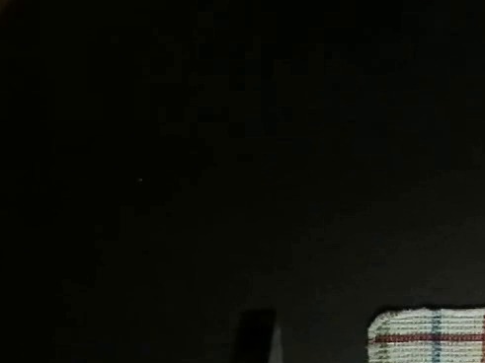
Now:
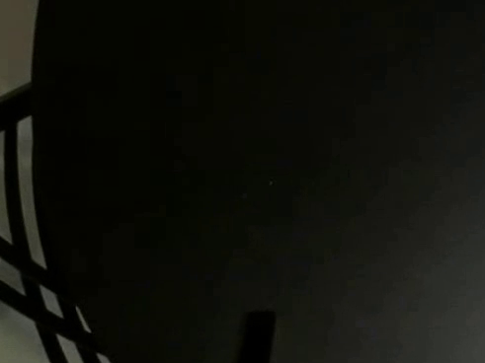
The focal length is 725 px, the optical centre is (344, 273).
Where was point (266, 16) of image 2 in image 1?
[101, 233]
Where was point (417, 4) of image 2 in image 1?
[238, 229]
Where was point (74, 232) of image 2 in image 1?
out of view
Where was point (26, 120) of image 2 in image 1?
out of view
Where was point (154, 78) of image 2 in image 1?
out of view
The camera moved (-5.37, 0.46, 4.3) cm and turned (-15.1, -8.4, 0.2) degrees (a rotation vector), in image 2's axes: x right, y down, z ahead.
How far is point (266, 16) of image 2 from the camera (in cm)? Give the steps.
Match in image 1: (101, 233)
Lens distortion: small
Corrected for the turn = (101, 233) rotated by (15.1, 8.4, -0.2) degrees = (206, 40)
Shift in x = 206 - 266 = -60 px
Pixels from centre = 206 - 344 = -138 px
Depth = (focal length × move right - pixels from centre × move ahead) / shift = (725 × (-5.37) - (-138) × 4.3) / (-60) = (-3893.25 - (-593.4)) / (-60) = -3299.85 / (-60) = 55.0 cm
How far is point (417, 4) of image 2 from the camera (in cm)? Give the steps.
Match in image 1: (238, 229)
Lens distortion: small
Corrected for the turn = (238, 229) rotated by (15.1, 8.4, -0.2) degrees = (342, 31)
Shift in x = 342 - 417 = -75 px
Pixels from centre = 342 - 344 = -2 px
Depth = (focal length × move right - pixels from centre × move ahead) / shift = (725 × (-5.37) - (-2) × 4.3) / (-75) = (-3893.25 - (-8.6)) / (-75) = -3884.65 / (-75) = 51.8 cm
